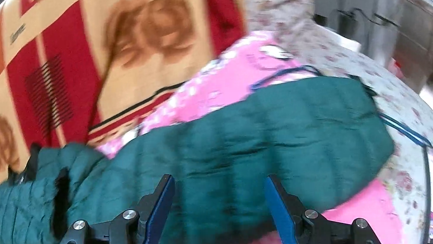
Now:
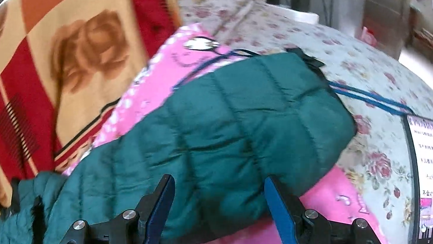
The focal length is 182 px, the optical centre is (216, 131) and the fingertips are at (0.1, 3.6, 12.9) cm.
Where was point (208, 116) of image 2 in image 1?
[295, 119]
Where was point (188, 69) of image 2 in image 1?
[266, 73]
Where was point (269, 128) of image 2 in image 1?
[340, 137]
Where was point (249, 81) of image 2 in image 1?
[327, 96]
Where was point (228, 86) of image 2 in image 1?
[310, 96]
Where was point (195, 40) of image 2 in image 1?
[269, 47]
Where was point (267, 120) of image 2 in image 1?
[339, 131]
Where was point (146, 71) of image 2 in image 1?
[216, 64]
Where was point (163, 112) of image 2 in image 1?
[248, 106]
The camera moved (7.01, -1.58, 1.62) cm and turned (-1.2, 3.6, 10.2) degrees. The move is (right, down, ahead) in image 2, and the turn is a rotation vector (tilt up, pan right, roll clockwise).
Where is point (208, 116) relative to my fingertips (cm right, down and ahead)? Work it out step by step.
Match in image 1: (295, 119)
Lens distortion: too large to triangulate
Estimated depth: about 15.8 cm
Right of the camera = (x - centre x) * depth / focal length = (208 - 216) * 15.8 / 182 = -0.7 cm
Down from the camera = (y - centre y) * depth / focal length = (116 - 131) * 15.8 / 182 = -1.3 cm
From the fingertips = (right, down, depth) - fingertips = (-0.7, -1.3, 15.8) - (0.1, 3.6, 12.9) = (-0.8, -4.9, 2.9) cm
Would closing now pinch that exact spot? no
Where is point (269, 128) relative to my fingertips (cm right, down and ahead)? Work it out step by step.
Match in image 1: (340, 137)
Lens distortion: too large to triangulate
Estimated depth: about 14.0 cm
Right of the camera = (x - centre x) * depth / focal length = (269 - 216) * 14.0 / 182 = 4.1 cm
Down from the camera = (y - centre y) * depth / focal length = (128 - 131) * 14.0 / 182 = -0.2 cm
From the fingertips = (right, down, depth) - fingertips = (4.1, -0.2, 14.0) - (0.1, 3.6, 12.9) = (4.0, -3.8, 1.1) cm
Would closing now pinch that exact spot? no
